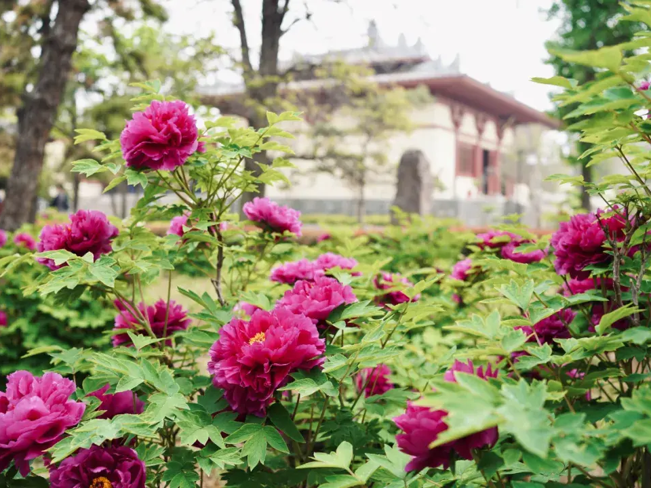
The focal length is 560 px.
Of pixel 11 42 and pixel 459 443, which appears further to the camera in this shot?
pixel 11 42

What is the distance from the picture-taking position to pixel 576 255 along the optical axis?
4.04 ft

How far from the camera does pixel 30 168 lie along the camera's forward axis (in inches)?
217

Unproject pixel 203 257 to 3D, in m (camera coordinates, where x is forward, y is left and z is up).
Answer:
(1.96, 0.42, -0.05)

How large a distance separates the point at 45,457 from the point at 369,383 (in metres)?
1.09

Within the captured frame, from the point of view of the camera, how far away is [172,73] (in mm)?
11441

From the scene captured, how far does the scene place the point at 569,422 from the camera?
0.68 metres

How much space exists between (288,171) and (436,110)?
5008 mm

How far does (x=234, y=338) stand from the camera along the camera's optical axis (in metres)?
1.08

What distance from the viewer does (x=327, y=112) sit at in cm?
1503

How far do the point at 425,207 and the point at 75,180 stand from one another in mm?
11019

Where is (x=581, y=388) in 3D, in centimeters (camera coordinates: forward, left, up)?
(94, -43, -24)

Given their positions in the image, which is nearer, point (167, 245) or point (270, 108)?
point (167, 245)

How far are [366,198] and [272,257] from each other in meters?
17.7

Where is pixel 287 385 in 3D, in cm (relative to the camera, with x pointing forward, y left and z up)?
(101, 7, -25)

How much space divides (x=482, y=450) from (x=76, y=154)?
12.0 metres

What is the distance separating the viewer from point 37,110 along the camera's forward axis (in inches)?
215

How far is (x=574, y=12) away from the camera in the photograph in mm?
8681

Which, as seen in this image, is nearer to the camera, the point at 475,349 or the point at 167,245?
the point at 475,349

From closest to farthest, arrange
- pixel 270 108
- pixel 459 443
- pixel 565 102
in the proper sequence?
1. pixel 459 443
2. pixel 565 102
3. pixel 270 108

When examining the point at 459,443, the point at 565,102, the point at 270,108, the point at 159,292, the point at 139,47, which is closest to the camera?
the point at 459,443

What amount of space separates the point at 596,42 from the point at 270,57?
5.05 meters

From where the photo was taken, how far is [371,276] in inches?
63.1
